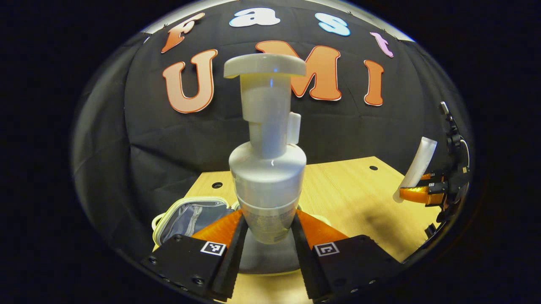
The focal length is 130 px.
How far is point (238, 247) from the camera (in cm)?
7.4
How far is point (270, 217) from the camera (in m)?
0.088
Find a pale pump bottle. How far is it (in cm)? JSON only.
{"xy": [267, 159], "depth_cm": 7.9}
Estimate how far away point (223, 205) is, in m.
0.388
